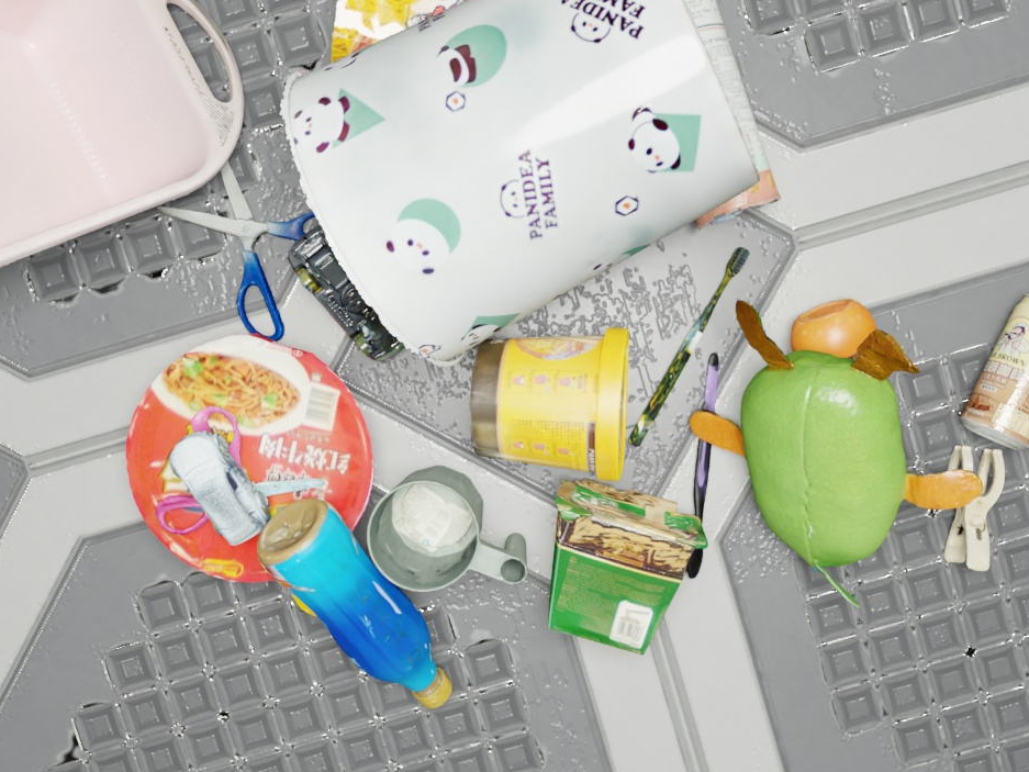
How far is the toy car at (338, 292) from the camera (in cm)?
80.6
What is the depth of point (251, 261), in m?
0.818
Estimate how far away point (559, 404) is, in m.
0.729
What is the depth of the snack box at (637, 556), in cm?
79.3
